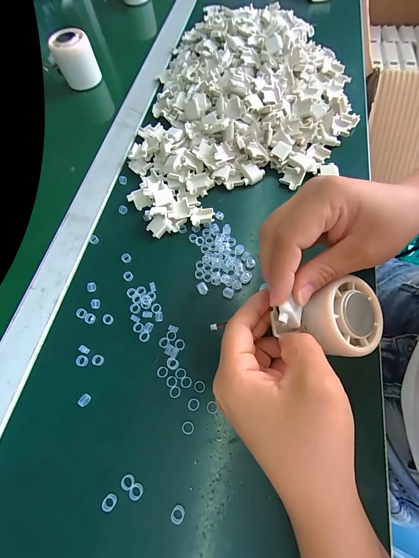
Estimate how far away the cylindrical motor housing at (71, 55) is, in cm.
38.0
